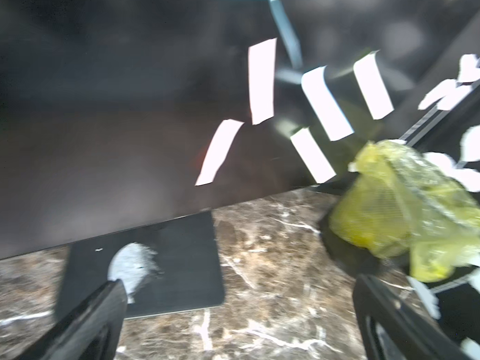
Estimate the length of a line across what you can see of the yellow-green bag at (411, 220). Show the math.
Actual span ≈ 23.1 cm
Edges: (392, 257), (439, 170)
Span in the image = √((439 - 392)² + (257 - 170)²) = 99 px
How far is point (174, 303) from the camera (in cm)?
37.6
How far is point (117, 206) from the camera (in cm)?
23.6
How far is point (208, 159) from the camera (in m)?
0.246
